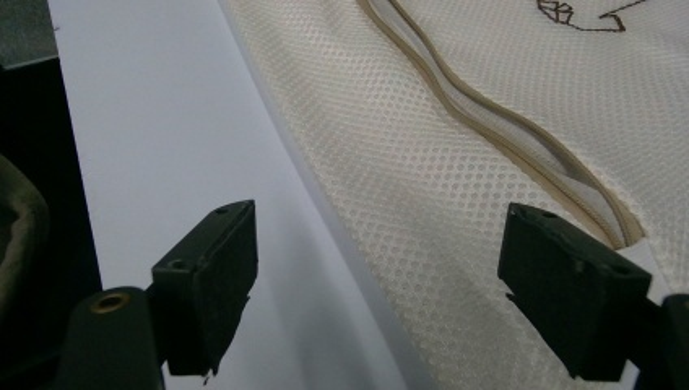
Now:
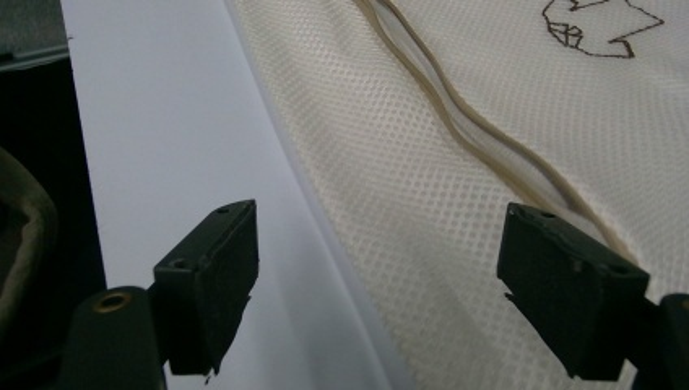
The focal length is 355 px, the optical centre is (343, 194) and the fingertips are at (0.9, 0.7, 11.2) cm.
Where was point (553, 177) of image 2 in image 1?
[551, 144]
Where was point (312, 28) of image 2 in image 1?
[303, 11]
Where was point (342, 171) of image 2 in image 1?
[336, 147]
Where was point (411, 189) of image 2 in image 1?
[407, 164]
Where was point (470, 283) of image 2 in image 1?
[481, 263]
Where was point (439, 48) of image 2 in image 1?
[430, 28]
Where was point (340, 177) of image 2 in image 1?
[335, 154]
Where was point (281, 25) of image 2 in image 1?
[272, 10]
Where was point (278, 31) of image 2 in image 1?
[268, 16]
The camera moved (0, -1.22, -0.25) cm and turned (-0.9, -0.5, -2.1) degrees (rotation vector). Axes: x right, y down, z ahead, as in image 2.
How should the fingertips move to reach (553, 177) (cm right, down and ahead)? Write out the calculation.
In image 1: (551, 144)
Lens distortion: small
Corrected for the turn = (551, 144) rotated by (0.9, 0.5, 2.1) degrees = (557, 146)
Disparity in y = 146 - 177 = -31 px
Pixels from centre = 146 - 194 = -48 px
Depth = (focal length * move down - pixels from centre * move ahead) / disparity = (355 * (-1.22) - (-48) * (-0.25)) / (-31) = (-433.1 - 12) / (-31) = -445.1 / (-31) = 14.4 cm
Right of the camera = (x - centre x) * depth / focal length = (553 - 343) * 14.4 / 355 = 8.5 cm
Down from the camera = (y - centre y) * depth / focal length = (177 - 194) * 14.4 / 355 = -0.7 cm
Offset = (right, down, depth) - fingertips = (8.5, -0.7, 14.4) - (0.9, 0.7, 11.2) = (7.6, -1.4, 3.2) cm
Between the fingers? no
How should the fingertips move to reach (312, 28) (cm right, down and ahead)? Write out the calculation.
In image 1: (303, 11)
Lens distortion: small
Corrected for the turn = (303, 11) rotated by (0.9, 0.5, 2.1) degrees = (313, 3)
Disparity in y = 3 - 28 = -25 px
Pixels from centre = 3 - 194 = -191 px
Depth = (focal length * move down - pixels from centre * move ahead) / disparity = (355 * (-1.22) - (-191) * (-0.25)) / (-25) = (-433.1 - 47.75) / (-25) = -480.85 / (-25) = 19.2 cm
Right of the camera = (x - centre x) * depth / focal length = (312 - 343) * 19.2 / 355 = -1.7 cm
Down from the camera = (y - centre y) * depth / focal length = (28 - 194) * 19.2 / 355 = -9.0 cm
Offset = (right, down, depth) - fingertips = (-1.7, -9.0, 19.2) - (0.9, 0.7, 11.2) = (-2.6, -9.7, 8.0) cm
Between the fingers? no
